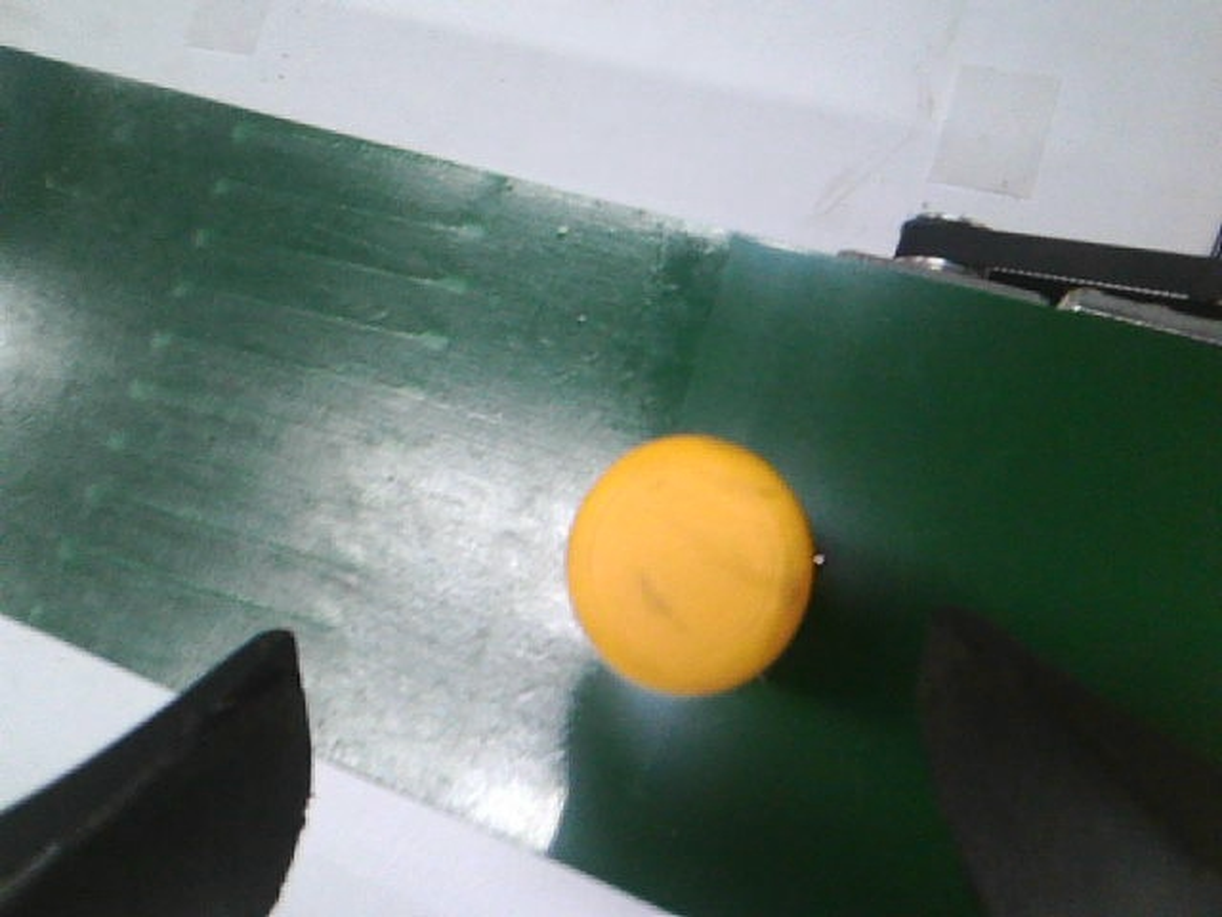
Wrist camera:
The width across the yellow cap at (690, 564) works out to 4 cm.
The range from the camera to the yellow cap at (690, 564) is 15 cm.
